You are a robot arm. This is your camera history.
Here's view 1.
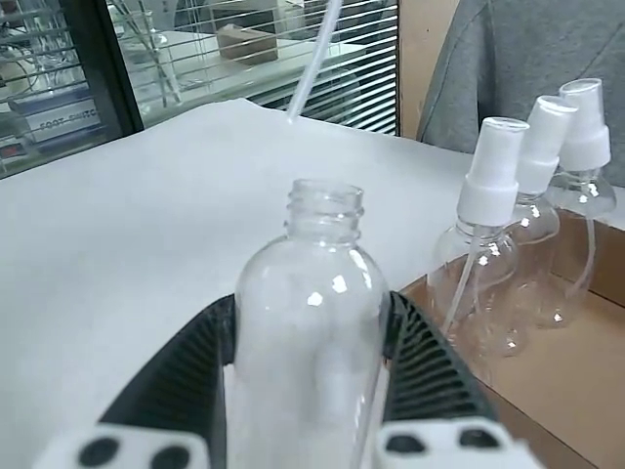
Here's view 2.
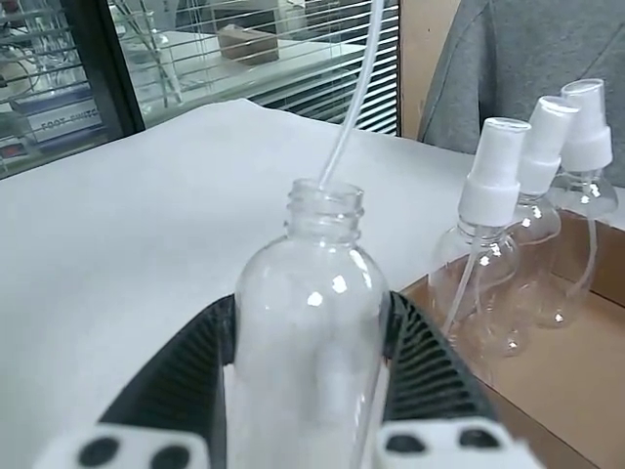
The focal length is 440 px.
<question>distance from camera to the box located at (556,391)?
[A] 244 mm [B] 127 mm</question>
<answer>[A] 244 mm</answer>
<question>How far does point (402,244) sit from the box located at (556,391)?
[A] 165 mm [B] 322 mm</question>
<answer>[A] 165 mm</answer>
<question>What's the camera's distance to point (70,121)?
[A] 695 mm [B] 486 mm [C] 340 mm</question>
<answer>[A] 695 mm</answer>
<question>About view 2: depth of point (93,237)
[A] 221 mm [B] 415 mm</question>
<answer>[B] 415 mm</answer>
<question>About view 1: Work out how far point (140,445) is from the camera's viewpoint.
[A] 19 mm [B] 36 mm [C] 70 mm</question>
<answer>[C] 70 mm</answer>
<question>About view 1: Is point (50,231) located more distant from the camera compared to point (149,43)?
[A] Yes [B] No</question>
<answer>[B] No</answer>
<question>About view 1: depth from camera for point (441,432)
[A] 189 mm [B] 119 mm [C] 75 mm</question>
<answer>[C] 75 mm</answer>
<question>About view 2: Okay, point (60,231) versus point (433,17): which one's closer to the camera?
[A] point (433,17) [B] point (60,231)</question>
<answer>[B] point (60,231)</answer>
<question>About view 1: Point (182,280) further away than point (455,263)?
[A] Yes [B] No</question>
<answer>[A] Yes</answer>
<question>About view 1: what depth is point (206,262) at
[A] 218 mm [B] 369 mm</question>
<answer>[B] 369 mm</answer>
